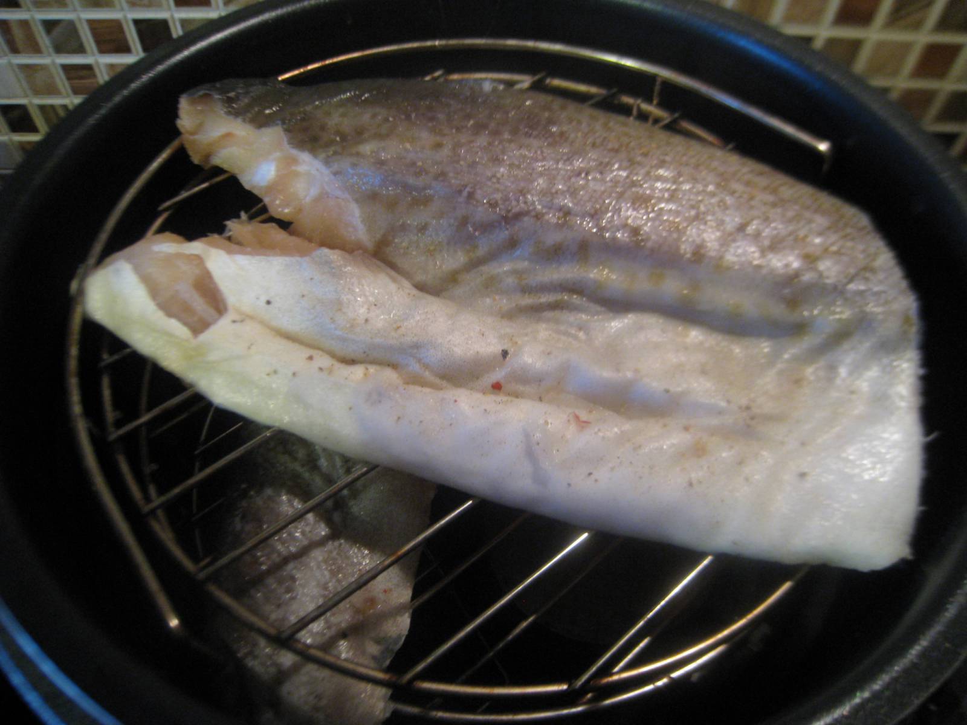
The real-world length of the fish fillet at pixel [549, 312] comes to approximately 21.5 centimetres.
